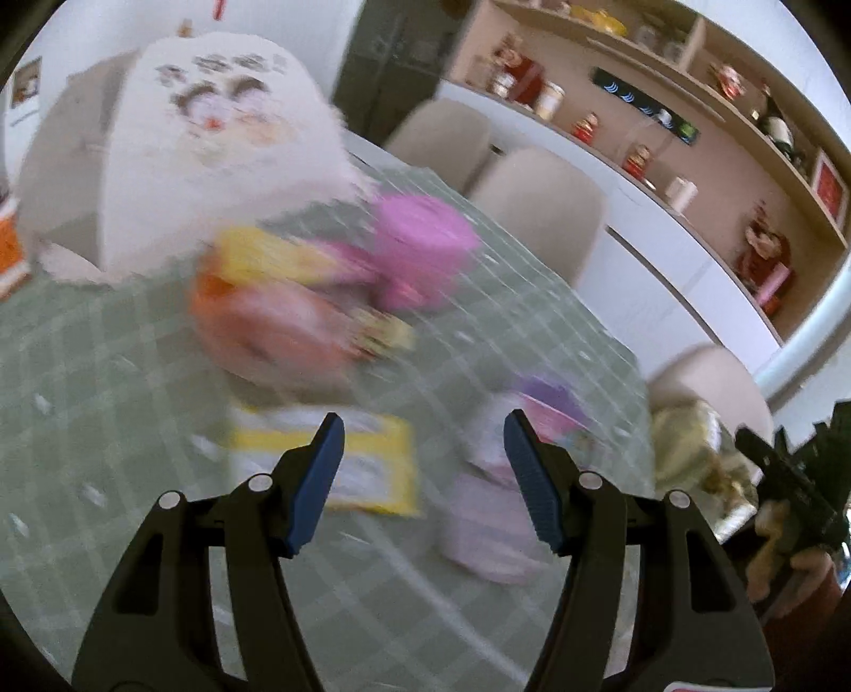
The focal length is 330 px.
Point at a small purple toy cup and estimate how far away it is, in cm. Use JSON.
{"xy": [426, 244], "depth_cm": 24.6}
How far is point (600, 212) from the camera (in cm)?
81.5
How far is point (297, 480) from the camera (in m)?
0.075
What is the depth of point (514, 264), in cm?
46.1
